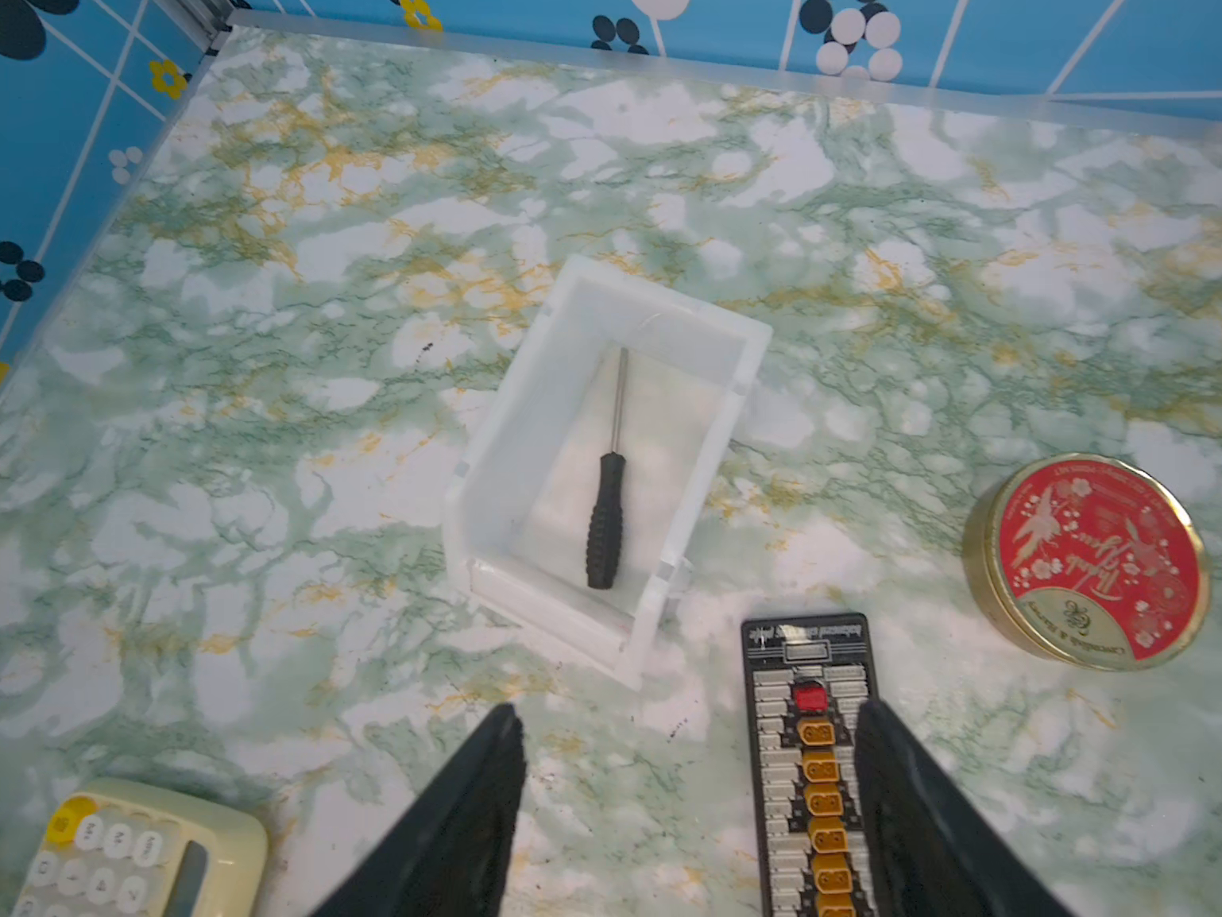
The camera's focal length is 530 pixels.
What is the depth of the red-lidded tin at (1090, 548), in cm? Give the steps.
Real size: about 9.9 cm
Opposite edges: (1062, 660), (1114, 459)
Size in pixels = sqrt((1114 - 1062)^2 + (660 - 459)^2) = 208 px
Depth = focal length * real size / size in pixels = 530 * 9.9 / 208 = 25.2 cm
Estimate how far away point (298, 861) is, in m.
0.29
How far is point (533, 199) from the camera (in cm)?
40.7
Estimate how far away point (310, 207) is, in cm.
42.7
